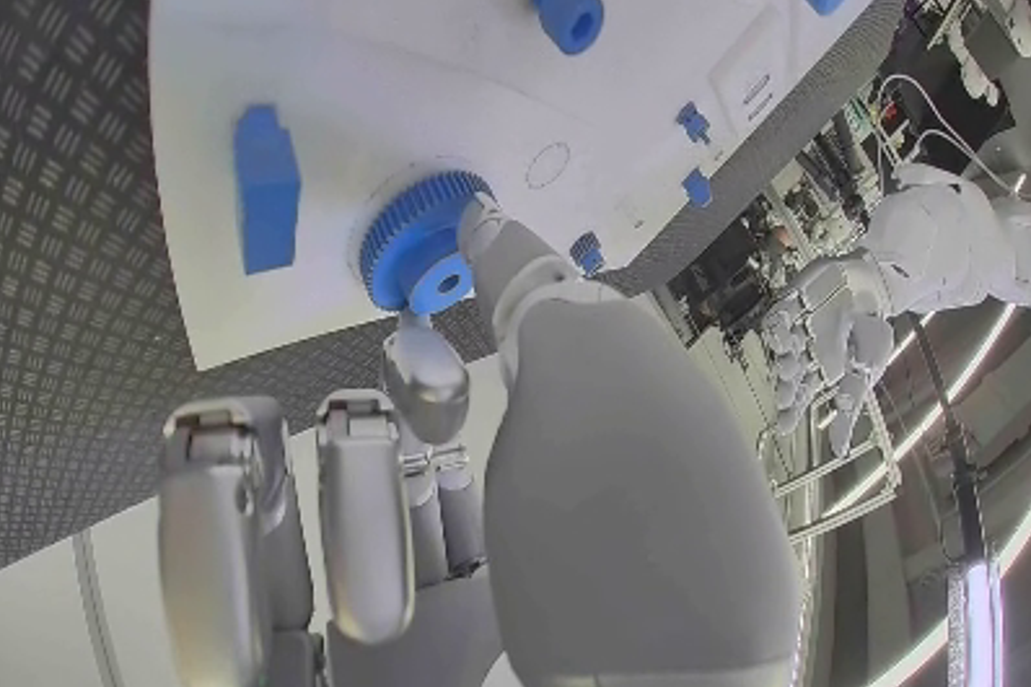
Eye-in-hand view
the toothed gear seen at (x=423, y=237) depth from viewpoint: 119 mm.
the blue block seen at (x=268, y=185) depth from viewpoint: 56 mm.
real distance the blue block seen at (x=268, y=185) to the toothed gear seen at (x=423, y=237): 66 mm.
the blue block seen at (x=268, y=185) tip-to-tip length: 32 mm.
